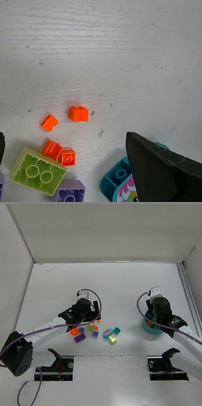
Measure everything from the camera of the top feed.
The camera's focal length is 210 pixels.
Compared with the jaws, the lime green brick near (x=39, y=170) is off to the left.
